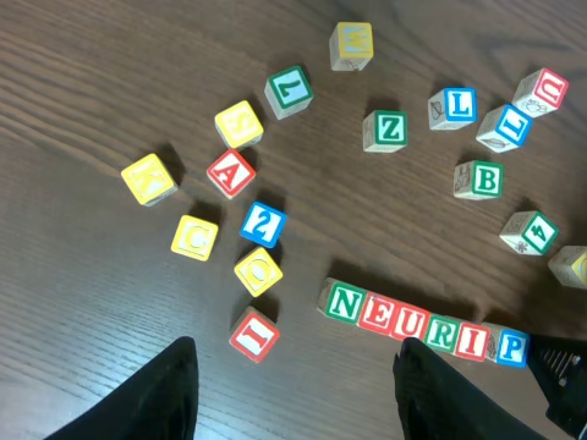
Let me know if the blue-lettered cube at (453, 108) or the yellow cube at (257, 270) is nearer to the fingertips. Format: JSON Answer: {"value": "yellow cube"}
